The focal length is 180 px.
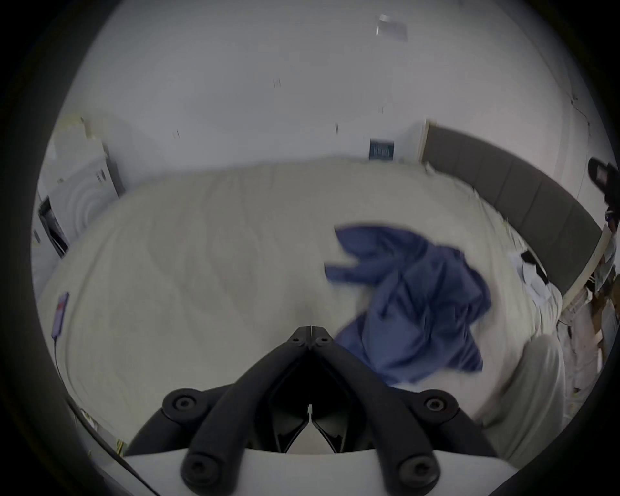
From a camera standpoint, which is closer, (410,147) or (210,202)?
(210,202)

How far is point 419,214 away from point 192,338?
62.4cm

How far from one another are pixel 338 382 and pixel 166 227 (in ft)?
1.898

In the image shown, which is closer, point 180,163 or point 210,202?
point 210,202

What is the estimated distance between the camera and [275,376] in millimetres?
62

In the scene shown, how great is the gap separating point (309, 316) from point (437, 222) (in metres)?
0.460

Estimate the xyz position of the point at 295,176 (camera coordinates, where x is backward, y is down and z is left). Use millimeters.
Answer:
(-705, -295, 59)

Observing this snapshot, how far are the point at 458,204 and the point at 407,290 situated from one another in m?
0.567

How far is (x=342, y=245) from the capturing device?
1.260 feet

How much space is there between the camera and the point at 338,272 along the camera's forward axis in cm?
32.8

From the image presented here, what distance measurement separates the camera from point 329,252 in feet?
1.212

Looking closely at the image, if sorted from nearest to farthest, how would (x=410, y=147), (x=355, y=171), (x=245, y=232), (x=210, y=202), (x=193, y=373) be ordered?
(x=193, y=373) < (x=245, y=232) < (x=210, y=202) < (x=355, y=171) < (x=410, y=147)

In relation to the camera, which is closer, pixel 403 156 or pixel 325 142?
pixel 325 142

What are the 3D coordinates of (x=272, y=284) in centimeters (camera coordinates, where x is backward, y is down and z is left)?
(-30.7, 6.2, 6.6)

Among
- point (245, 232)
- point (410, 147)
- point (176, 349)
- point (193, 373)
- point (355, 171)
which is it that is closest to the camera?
point (193, 373)

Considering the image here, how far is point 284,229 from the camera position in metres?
0.422

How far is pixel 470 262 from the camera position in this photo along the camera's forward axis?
0.342m

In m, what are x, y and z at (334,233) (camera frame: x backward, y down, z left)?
(-0.413, -0.034, -0.053)

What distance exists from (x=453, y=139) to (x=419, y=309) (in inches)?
39.65

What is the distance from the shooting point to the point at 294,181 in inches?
25.83

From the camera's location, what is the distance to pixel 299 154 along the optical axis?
1006 millimetres

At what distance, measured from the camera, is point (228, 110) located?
763 mm

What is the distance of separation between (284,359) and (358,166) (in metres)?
0.908
